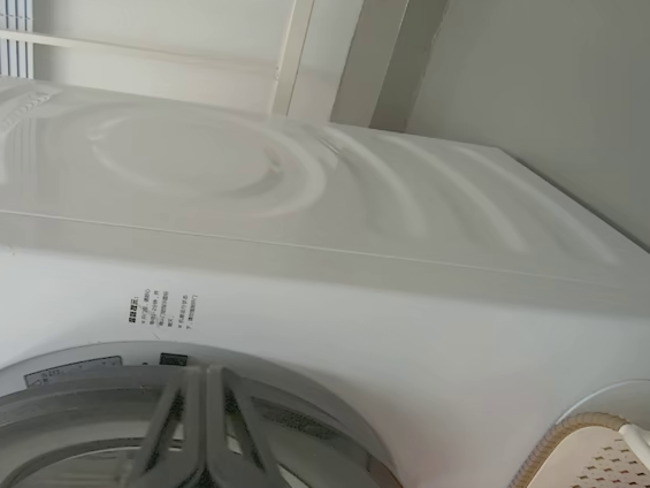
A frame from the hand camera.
(1) Which is farther from the spot the photo was taken from, the spot at pixel x=563, y=203 or the spot at pixel x=528, y=277? Tell me briefly.
Solution: It would be the spot at pixel x=563, y=203.
(2) Which is farther from the spot the photo was taken from, the spot at pixel x=227, y=65 or the spot at pixel x=201, y=137? Tell me briefly.
Solution: It would be the spot at pixel x=227, y=65.
(3) Which is farther from the spot the photo was taken from, the spot at pixel x=168, y=193 or the spot at pixel x=145, y=375? Tell me briefly.
Solution: It would be the spot at pixel x=168, y=193.
(4) How far into the scene is the spot at pixel x=91, y=256, counting from the camera? Tell me briefly.
Solution: 14.9 in, roughly.
(5) How much is the distance from the spot at pixel x=528, y=277 to the spot at pixel x=201, y=137? Tell me briefly.
Solution: Estimated: 14.5 in.
(6) How long would a straight line from the spot at pixel x=168, y=193 to the spot at pixel x=145, y=375 be? Tell me briefly.
Solution: 7.1 in or so.
(7) From the spot at pixel x=91, y=256, how far is the spot at pixel x=563, y=203? Tell me briefly.
Solution: roughly 21.1 in
